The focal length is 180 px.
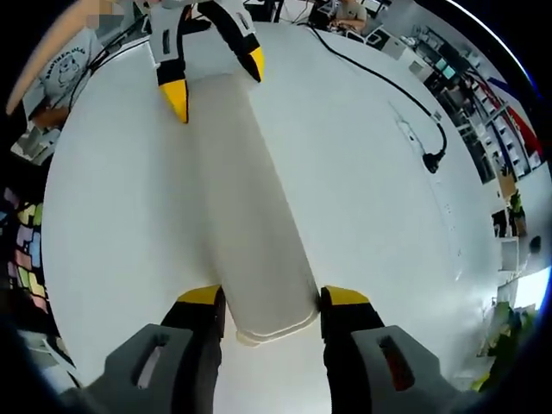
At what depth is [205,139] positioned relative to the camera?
0.423 ft

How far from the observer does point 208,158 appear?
124 millimetres

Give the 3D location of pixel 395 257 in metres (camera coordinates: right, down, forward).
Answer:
(0.128, 0.054, 0.155)

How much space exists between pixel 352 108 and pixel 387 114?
8.8cm

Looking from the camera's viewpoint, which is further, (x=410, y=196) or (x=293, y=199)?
(x=410, y=196)

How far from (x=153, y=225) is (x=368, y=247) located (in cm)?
19.1

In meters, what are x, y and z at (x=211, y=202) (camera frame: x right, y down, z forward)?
(-0.041, -0.002, 0.114)

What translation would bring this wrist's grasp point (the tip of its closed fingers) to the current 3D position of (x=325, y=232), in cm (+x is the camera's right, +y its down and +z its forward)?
(3.2, -3.3, 2.1)

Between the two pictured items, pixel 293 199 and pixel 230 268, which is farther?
pixel 293 199

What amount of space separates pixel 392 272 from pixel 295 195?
12.9 centimetres

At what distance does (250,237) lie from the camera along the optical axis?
0.107m

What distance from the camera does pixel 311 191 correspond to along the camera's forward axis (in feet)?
0.518

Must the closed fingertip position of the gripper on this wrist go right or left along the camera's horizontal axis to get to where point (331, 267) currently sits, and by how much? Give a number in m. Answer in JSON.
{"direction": "right", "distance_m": 0.037}

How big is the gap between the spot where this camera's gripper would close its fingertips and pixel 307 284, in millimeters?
30

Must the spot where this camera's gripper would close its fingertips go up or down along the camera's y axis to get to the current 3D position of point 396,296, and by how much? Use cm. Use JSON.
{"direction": "down", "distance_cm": 4.0}

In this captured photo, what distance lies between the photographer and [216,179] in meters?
0.118

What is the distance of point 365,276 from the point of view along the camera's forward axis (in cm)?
14.3

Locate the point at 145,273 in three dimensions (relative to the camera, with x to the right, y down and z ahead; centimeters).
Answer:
(-10.1, 5.3, 10.9)

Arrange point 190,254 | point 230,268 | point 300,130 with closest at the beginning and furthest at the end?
point 230,268, point 190,254, point 300,130

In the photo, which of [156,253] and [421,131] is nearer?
[156,253]

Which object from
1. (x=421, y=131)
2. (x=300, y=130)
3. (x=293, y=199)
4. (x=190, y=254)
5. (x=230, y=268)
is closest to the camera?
(x=230, y=268)

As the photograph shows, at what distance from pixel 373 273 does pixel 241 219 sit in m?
0.132

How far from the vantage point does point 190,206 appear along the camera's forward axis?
0.134 metres

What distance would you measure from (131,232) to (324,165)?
187 mm

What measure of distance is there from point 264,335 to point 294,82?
0.280m

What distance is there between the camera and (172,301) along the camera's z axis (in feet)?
0.354

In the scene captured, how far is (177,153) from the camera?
0.145m
